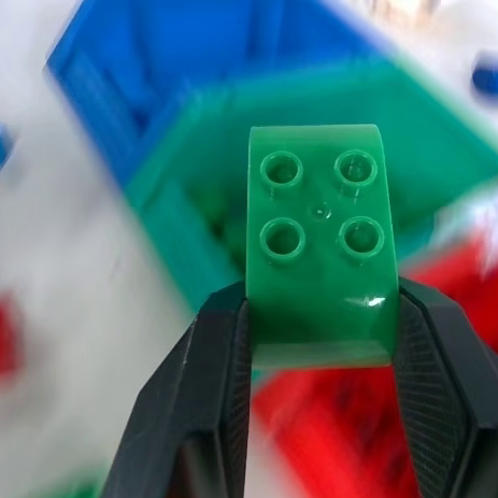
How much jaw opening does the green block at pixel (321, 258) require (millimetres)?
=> It measures about 30 mm.
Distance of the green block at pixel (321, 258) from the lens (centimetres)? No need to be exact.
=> The green block at pixel (321, 258) sits about 9 cm away.
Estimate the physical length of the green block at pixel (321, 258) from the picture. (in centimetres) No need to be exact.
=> Roughly 5 cm.
